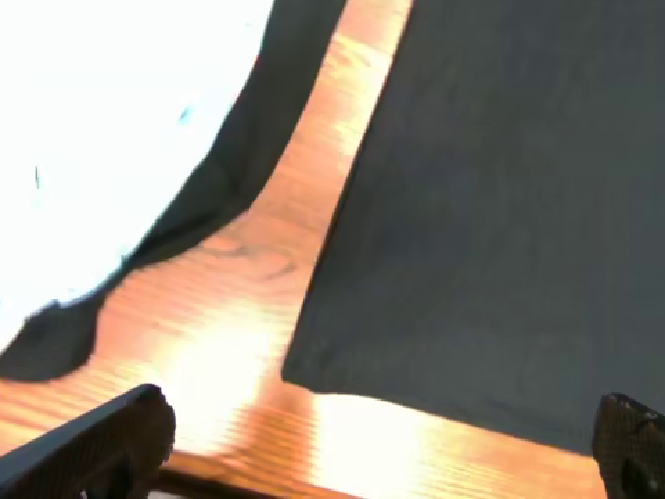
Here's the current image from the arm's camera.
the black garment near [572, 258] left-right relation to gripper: right
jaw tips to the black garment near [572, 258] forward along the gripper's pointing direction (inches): 9.8
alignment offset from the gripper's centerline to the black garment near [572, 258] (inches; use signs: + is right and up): [6.0, -3.6]
